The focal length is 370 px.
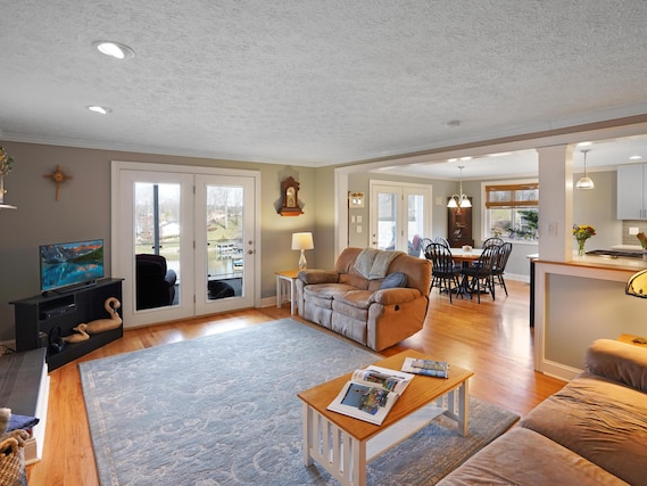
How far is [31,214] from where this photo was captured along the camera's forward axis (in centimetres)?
397

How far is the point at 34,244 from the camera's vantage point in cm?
401

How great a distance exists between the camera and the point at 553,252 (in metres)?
3.22

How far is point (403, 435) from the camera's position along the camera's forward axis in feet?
6.72

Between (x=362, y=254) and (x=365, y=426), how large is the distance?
318 centimetres

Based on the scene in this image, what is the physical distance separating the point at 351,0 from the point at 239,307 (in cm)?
459

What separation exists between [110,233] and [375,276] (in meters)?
3.18

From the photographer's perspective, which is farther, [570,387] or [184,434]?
[184,434]

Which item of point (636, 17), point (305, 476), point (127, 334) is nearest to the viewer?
point (636, 17)

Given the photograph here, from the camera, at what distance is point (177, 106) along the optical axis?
2.88 meters

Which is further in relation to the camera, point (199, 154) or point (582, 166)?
point (582, 166)

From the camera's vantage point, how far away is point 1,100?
2772 mm

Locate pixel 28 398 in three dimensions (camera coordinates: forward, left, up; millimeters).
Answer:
(2444, 1901, -1007)

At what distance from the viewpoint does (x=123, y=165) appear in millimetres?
4421

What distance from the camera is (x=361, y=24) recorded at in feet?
5.30

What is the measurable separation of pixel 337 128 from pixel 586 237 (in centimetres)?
293

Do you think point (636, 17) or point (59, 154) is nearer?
point (636, 17)

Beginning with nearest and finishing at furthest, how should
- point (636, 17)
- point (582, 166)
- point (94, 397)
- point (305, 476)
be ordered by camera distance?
point (636, 17), point (305, 476), point (94, 397), point (582, 166)

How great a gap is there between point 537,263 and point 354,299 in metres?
1.83

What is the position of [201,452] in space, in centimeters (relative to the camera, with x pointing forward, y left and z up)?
(220, 72, -123)

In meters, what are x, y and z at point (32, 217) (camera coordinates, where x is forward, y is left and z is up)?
(3.98, 3.06, 0.26)

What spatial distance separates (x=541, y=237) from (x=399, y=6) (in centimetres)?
266

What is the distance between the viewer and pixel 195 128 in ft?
11.7
